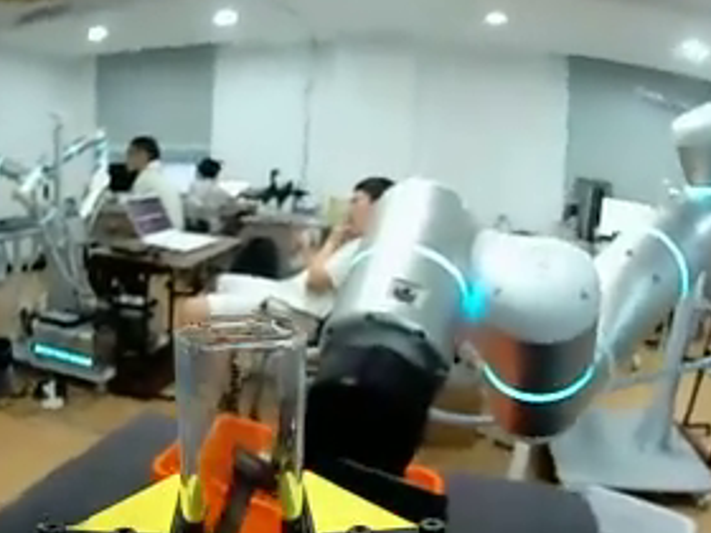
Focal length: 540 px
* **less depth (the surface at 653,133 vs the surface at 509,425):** the surface at 509,425
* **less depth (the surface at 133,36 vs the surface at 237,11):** the surface at 237,11
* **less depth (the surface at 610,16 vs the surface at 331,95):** the surface at 610,16
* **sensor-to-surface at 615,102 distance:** 4.8 metres
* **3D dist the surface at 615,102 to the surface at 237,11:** 3.7 metres
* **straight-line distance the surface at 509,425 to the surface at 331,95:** 5.1 metres
